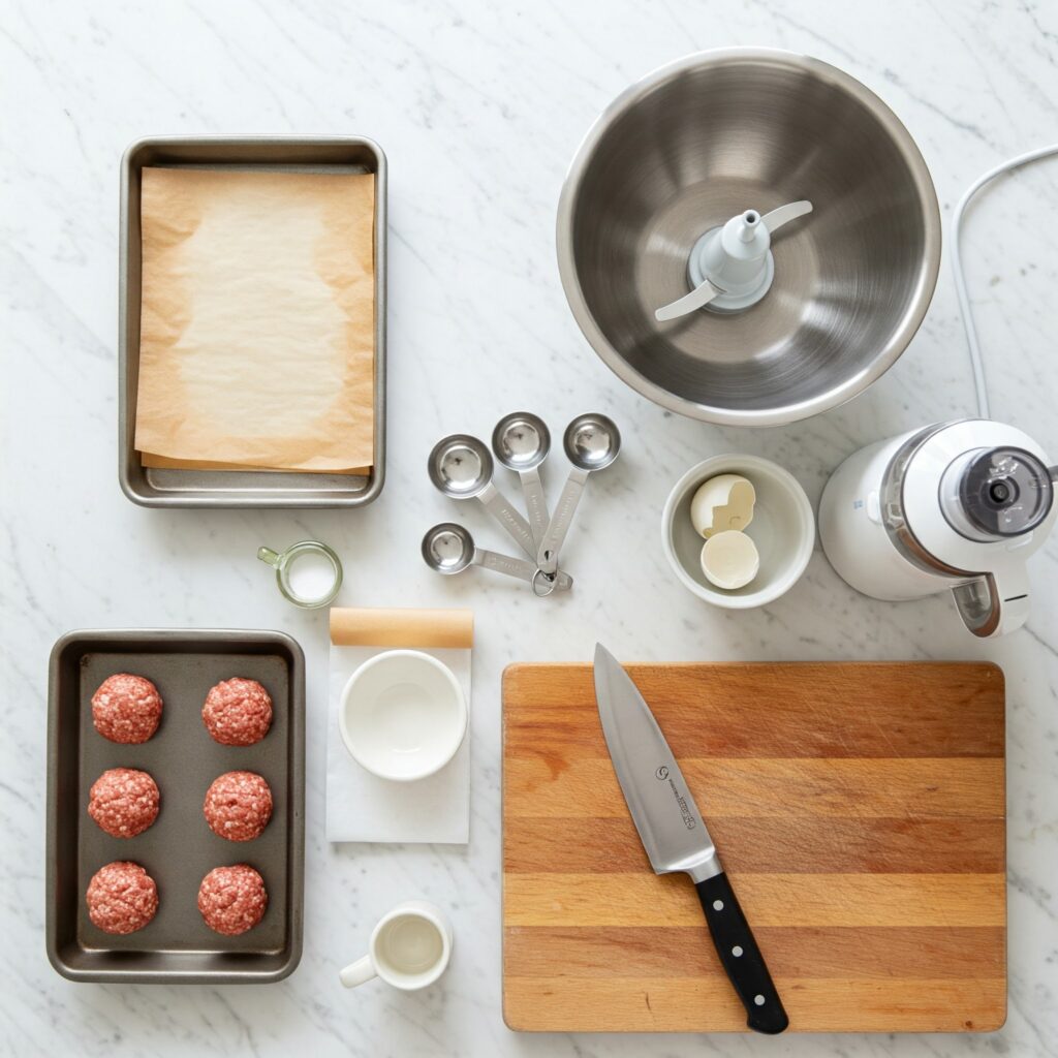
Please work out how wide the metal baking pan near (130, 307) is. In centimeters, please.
around 20.3 centimeters
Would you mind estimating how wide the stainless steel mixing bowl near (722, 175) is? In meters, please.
around 0.281 meters
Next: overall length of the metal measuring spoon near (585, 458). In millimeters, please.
around 129 millimeters
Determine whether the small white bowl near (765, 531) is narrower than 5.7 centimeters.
no
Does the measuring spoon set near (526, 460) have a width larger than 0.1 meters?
yes
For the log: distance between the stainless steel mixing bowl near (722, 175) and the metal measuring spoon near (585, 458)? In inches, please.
around 9.4 inches
